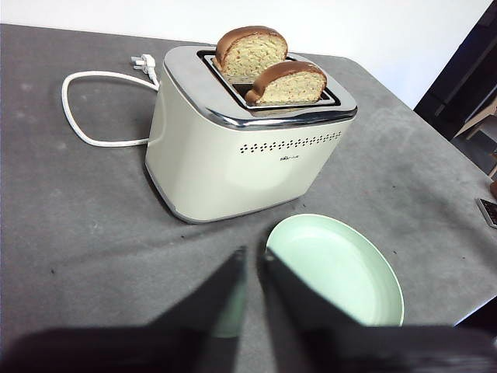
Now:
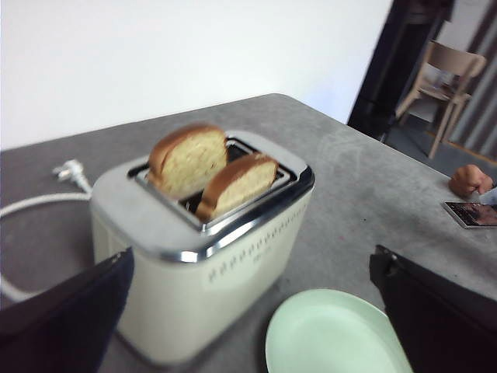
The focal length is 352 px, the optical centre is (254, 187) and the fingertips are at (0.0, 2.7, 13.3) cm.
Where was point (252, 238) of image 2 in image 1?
[285, 134]
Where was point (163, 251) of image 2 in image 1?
[210, 109]
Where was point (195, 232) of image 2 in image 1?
[239, 107]
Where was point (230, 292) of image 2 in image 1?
[253, 179]
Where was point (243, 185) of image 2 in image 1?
[290, 87]
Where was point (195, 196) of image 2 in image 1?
[247, 86]
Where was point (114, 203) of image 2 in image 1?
[182, 66]
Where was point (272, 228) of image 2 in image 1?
[304, 135]
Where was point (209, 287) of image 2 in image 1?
[238, 159]
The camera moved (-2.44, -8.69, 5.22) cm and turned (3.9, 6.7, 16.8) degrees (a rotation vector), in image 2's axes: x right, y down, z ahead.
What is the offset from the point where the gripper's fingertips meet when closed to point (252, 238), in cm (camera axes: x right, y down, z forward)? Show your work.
In image 1: (285, 134)
Lens distortion: small
Corrected for the turn = (285, 134) rotated by (-3.9, -6.7, -16.8) degrees = (231, 157)
Disparity in y = 157 - 238 = -81 px
Pixels from centre = 157 - 187 = -30 px
Depth = (focal length * move down - pixels from centre * move ahead) / disparity = (352 * (-8.69) - (-30) * 5.22) / (-81) = (-3058.88 - (-156.6)) / (-81) = -2902.28 / (-81) = 35.8 cm
Right of the camera ~ -0.1 cm
Down from the camera ~ 5.3 cm
Offset = (right, down, depth) - fingertips = (-0.1, 5.3, 35.8) - (0.0, 2.7, 13.3) = (-0.1, 2.6, 22.5) cm
Between the fingers? no
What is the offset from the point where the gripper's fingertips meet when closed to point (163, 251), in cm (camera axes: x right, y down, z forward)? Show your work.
In image 1: (210, 109)
Lens distortion: small
Corrected for the turn = (210, 109) rotated by (-3.9, -6.7, -16.8) degrees = (151, 154)
Disparity in y = 154 - 251 = -97 px
Pixels from centre = 154 - 187 = -33 px
Depth = (focal length * move down - pixels from centre * move ahead) / disparity = (352 * (-8.69) - (-33) * 5.22) / (-97) = (-3058.88 - (-172.26)) / (-97) = -2886.62 / (-97) = 29.8 cm
Right of the camera = (x - centre x) * depth / focal length = (163 - 254) * 29.8 / 352 = -7.7 cm
Down from the camera = (y - centre y) * depth / focal length = (251 - 187) * 29.8 / 352 = 5.4 cm
Offset = (right, down, depth) - fingertips = (-7.7, 5.4, 29.8) - (0.0, 2.7, 13.3) = (-7.7, 2.7, 16.5) cm
Between the fingers? no
